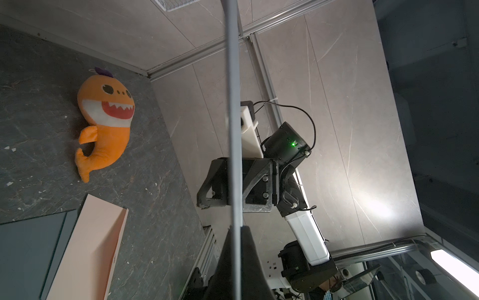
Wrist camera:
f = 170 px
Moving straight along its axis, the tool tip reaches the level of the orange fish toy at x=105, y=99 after 12.3 inches.
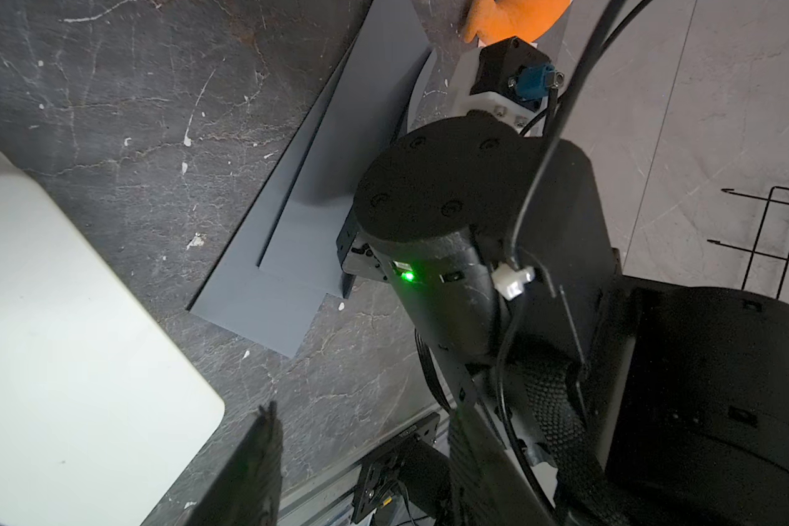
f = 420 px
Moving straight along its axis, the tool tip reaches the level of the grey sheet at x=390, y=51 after 10.9 inches.
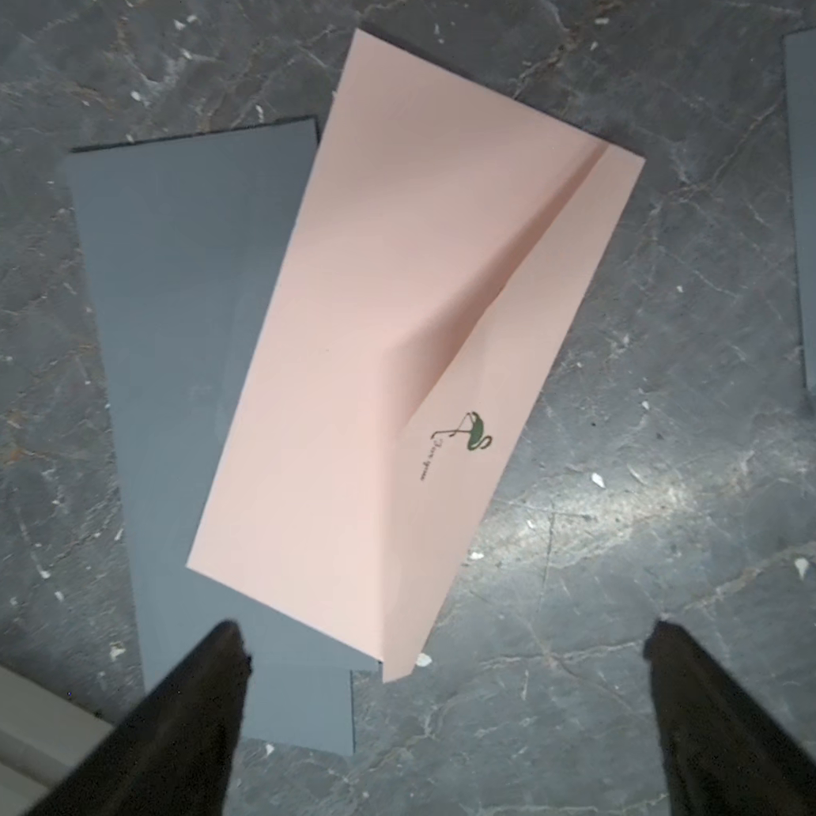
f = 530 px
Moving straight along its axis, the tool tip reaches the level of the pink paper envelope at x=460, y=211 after 5.2 inches.
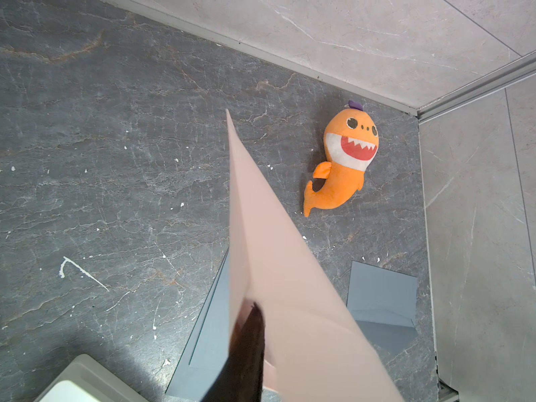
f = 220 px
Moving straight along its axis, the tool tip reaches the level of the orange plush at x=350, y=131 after 14.8 inches.
